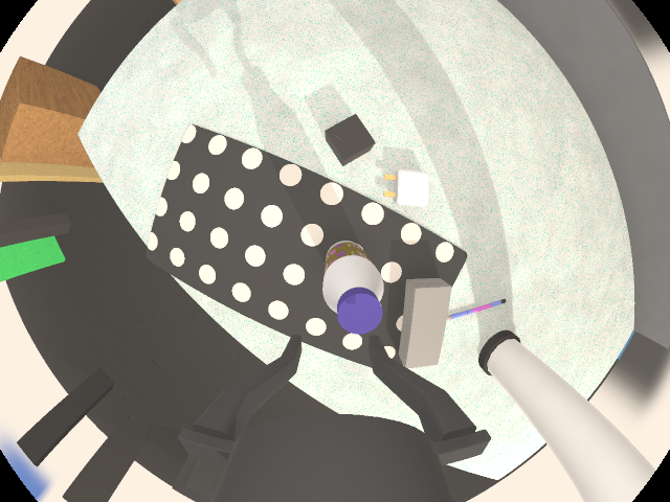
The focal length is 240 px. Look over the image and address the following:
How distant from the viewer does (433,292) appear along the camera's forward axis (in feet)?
0.95

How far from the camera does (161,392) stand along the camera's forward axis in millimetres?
1381

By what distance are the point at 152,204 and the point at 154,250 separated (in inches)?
2.91

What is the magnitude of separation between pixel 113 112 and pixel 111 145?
73 millimetres

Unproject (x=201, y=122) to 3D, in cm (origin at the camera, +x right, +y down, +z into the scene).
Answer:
(-19.7, -18.9, 28.4)

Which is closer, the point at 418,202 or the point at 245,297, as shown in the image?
the point at 418,202

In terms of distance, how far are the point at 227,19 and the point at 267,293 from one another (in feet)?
1.55

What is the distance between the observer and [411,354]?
11.99 inches

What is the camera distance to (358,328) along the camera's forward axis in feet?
0.51

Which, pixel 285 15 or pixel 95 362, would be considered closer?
pixel 285 15

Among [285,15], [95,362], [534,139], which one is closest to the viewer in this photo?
[285,15]

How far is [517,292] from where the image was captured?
338mm

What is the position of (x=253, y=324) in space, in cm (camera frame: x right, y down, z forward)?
(-12.2, 11.1, 33.9)

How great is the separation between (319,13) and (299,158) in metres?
0.26

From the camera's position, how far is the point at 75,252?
1.17 metres

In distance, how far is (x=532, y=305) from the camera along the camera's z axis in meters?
0.34

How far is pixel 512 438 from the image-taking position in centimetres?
42.9
